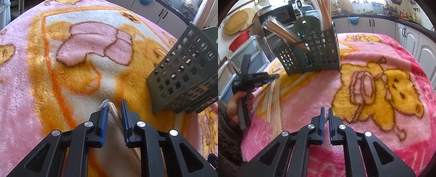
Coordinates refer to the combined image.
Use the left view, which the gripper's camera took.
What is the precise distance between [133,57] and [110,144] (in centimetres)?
15.6

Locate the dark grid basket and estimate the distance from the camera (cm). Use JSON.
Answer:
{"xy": [182, 72], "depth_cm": 10.7}

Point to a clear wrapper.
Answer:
[112,113]

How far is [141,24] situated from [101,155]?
0.417 meters

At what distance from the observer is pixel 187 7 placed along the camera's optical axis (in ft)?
3.312

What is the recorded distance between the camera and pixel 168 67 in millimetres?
133

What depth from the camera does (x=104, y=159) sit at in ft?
0.305

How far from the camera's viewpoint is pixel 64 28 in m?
0.169

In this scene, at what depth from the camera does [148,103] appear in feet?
0.498

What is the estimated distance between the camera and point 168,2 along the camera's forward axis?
104.8cm

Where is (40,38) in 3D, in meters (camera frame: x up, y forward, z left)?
(0.080, 0.136, 0.116)

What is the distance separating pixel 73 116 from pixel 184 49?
155mm

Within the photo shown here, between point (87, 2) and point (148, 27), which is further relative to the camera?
point (148, 27)

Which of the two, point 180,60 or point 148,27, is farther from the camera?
point 148,27

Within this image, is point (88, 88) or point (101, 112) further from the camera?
point (88, 88)

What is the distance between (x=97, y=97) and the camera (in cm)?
12.7

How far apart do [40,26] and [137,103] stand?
0.730ft

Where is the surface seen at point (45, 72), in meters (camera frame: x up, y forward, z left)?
(0.019, 0.115, 0.081)

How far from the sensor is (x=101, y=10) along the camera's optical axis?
0.919 ft
